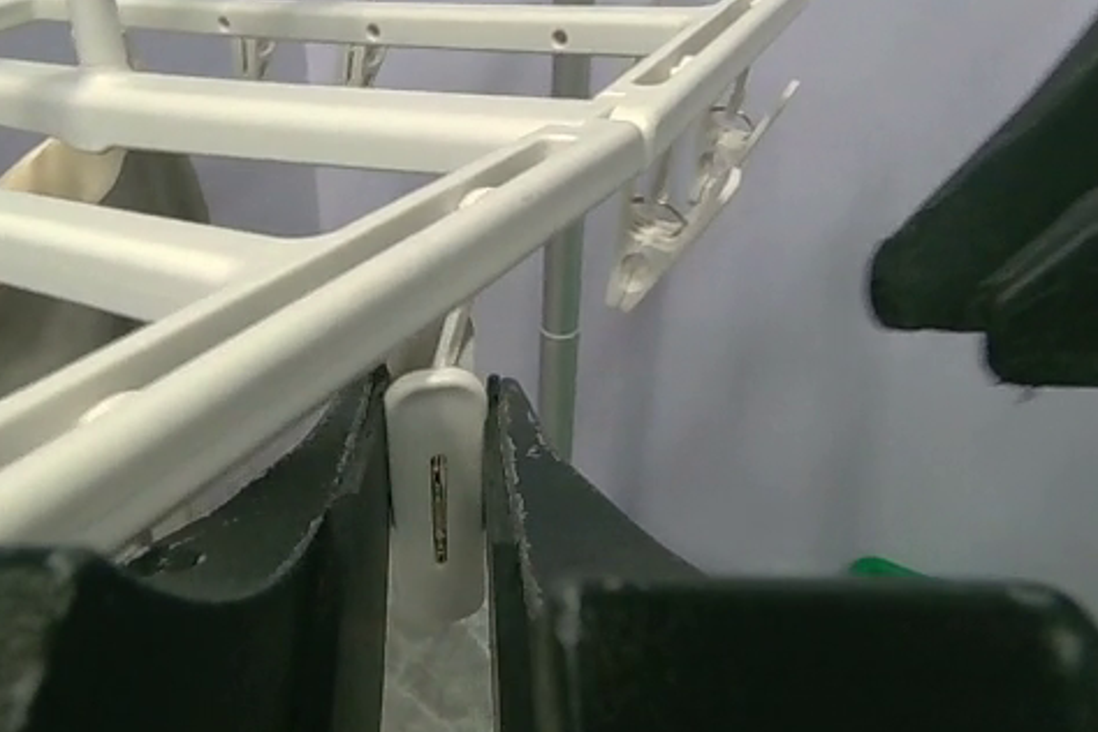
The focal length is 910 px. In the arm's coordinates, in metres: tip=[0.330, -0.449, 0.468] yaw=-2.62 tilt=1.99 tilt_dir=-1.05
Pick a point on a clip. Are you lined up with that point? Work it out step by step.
Clip: pixel (434, 501)
Going straight down, the gripper lands at: (447, 393)
Error right in the image ≈ 0.000 m
Error up in the image ≈ -0.023 m
Image right, in the arm's axes = (cos(yaw), sin(yaw)) = (cos(-2.62), sin(-2.62)) = (-0.867, -0.498)
Image up, in the arm's axes = (-sin(yaw), cos(yaw)) = (0.498, -0.867)
Move = error right × image right + error up × image up = 0.000 × (-0.867, -0.498) + (-0.023) × (0.498, -0.867) = (-0.011, 0.020) m
Goal = tip + move = (0.330, -0.449) + (-0.011, 0.020) = (0.319, -0.429) m
Length of the move = √((-0.011)² + 0.020²) = 0.023 m
Lined up (within 0.02 m)? 0.023 ≥ 0.02, so no
